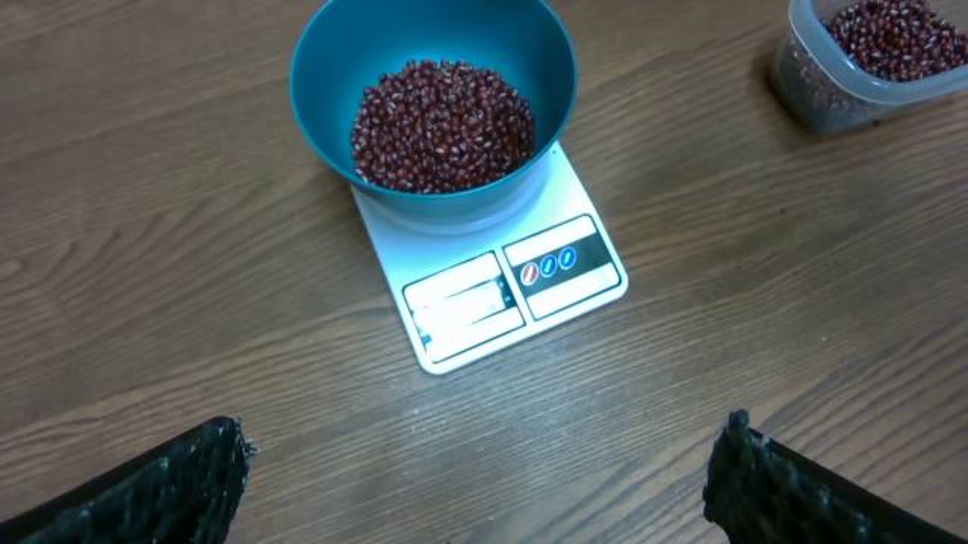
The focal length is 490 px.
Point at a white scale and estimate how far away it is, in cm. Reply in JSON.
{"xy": [499, 272], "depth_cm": 33.1}
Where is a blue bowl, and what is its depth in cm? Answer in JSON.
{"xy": [365, 35], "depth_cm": 32.5}
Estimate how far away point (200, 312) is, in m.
0.339
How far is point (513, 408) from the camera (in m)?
0.322
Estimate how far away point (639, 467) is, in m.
0.312
